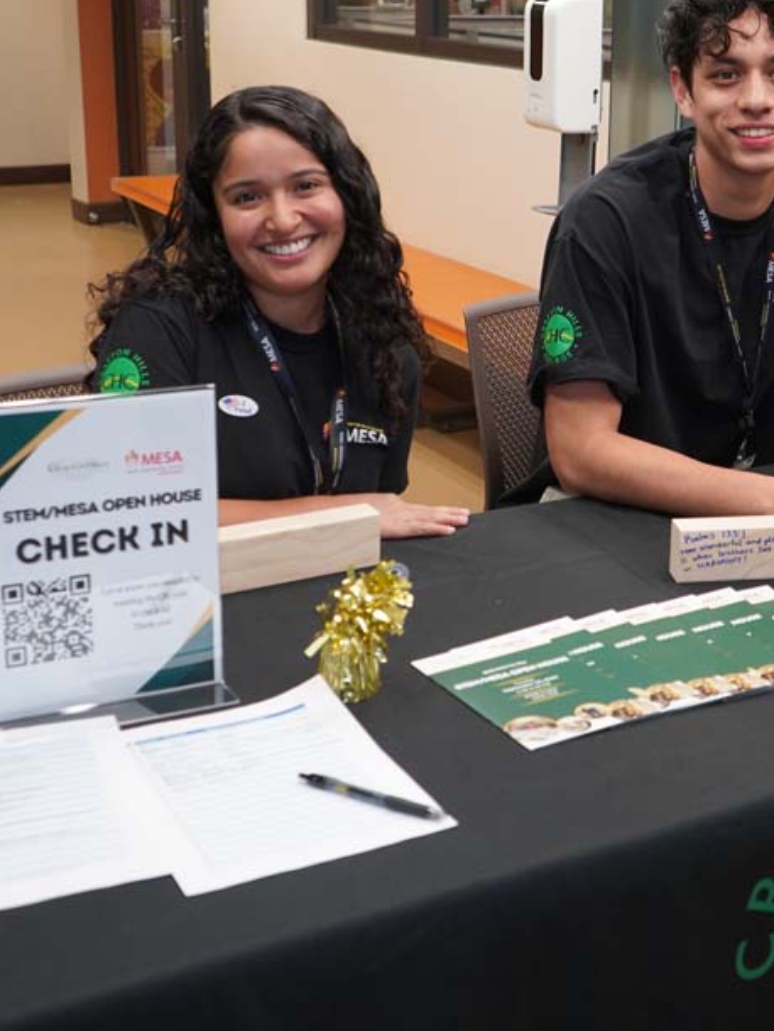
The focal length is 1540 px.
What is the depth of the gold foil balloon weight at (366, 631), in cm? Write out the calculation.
Opposite edges: (398, 561), (341, 700)
Actual size across the line of sight ≈ 14.4 cm
Size in pixels = √((398 - 341)² + (700 - 561)²) = 150 px
Depth = focal length × actual size / size in pixels = 1540 × 14.4 / 150 = 147.8 cm
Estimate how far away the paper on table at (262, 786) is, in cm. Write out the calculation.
Opposite edges: (173, 880), (439, 805)
Actual size across the line of sight ≈ 23.5 cm
Size in pixels = √((439 - 173)² + (880 - 805)²) = 276 px
Depth = focal length × actual size / size in pixels = 1540 × 23.5 / 276 = 131.1 cm
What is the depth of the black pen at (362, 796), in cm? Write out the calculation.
Opposite edges: (298, 776), (442, 817)
Actual size across the line of sight ≈ 12.6 cm
Size in pixels = √((442 - 298)² + (817 - 776)²) = 150 px
Depth = focal length × actual size / size in pixels = 1540 × 12.6 / 150 = 129.4 cm
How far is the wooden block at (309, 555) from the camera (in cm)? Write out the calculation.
Opposite edges: (218, 561), (380, 535)
Actual size across the line of sight ≈ 18.7 cm
Size in pixels = √((380 - 218)² + (561 - 535)²) = 164 px
Depth = focal length × actual size / size in pixels = 1540 × 18.7 / 164 = 175.6 cm
